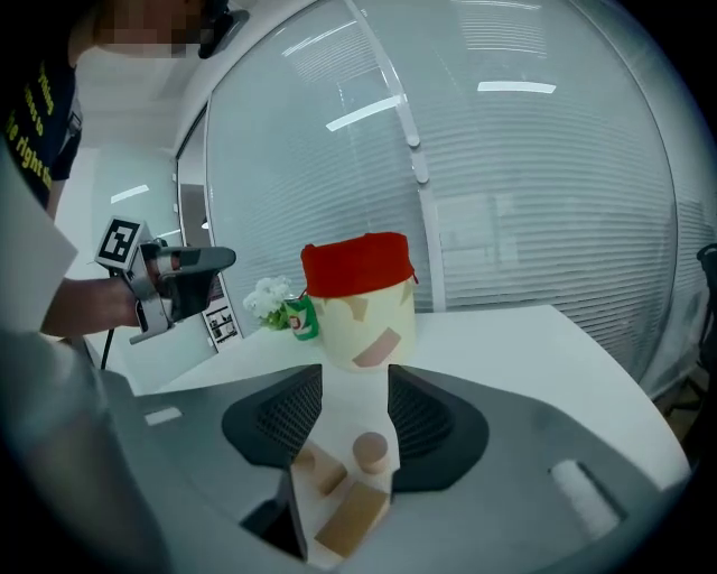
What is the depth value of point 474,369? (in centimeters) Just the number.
20
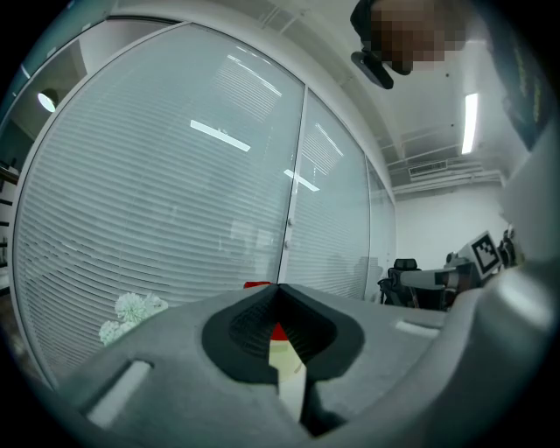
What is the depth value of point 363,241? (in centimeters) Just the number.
108
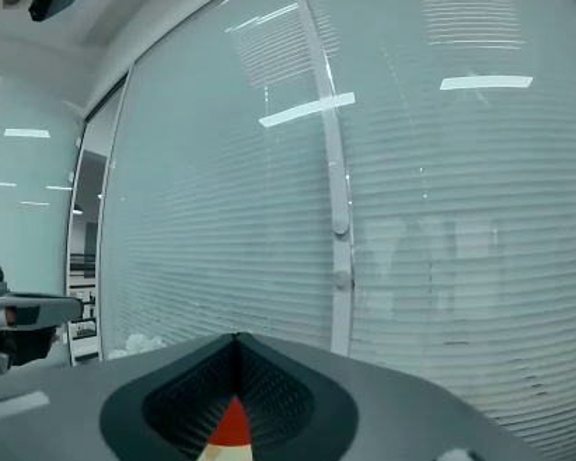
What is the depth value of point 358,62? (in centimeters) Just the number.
43
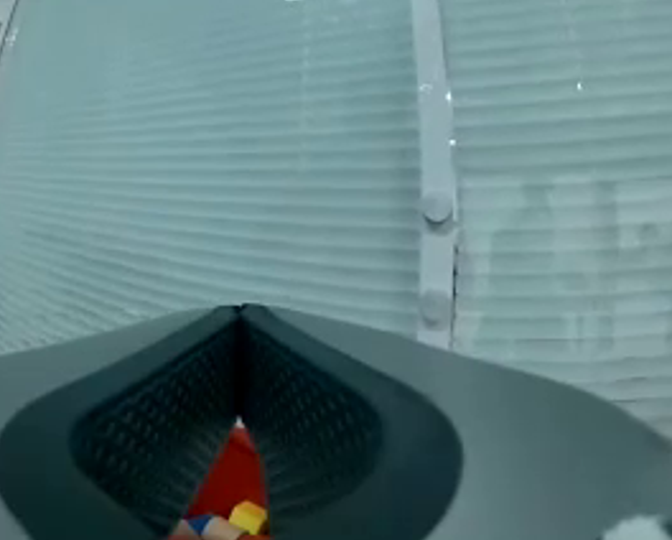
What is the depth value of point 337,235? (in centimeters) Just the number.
44
